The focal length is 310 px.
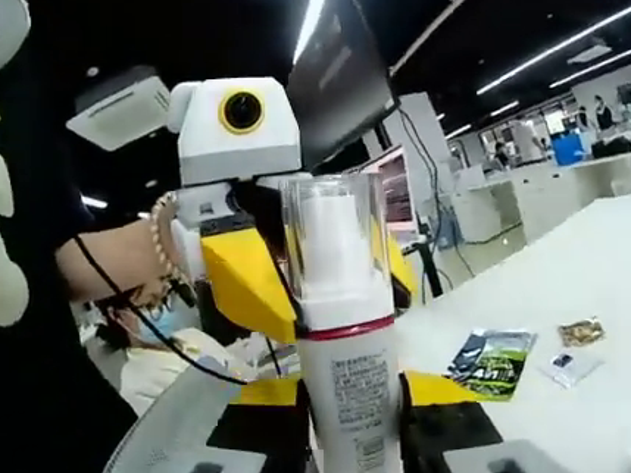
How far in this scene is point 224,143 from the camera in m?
0.169

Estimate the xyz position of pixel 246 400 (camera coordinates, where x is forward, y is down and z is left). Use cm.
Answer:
(8.4, 5.0, 2.2)

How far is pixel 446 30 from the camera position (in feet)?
9.318

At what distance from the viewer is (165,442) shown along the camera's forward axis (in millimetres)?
217

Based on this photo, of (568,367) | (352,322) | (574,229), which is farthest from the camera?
(574,229)

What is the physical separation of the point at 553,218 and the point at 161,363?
9.612 feet

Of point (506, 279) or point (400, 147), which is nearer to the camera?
point (506, 279)

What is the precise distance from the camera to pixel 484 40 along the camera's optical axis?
3.023 metres

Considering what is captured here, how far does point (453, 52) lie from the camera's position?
334.5 cm

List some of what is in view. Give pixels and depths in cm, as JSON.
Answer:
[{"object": "spray bottle", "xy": [347, 370], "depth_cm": 8.1}]

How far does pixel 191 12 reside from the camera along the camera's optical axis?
1.773 metres

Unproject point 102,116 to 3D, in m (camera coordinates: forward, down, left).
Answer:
(2.218, -1.082, 2.007)

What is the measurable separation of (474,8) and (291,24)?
2013mm

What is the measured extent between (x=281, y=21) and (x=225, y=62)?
2.228 ft

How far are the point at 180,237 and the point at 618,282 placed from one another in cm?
59.8

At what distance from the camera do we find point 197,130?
162mm

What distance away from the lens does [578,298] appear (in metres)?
0.365
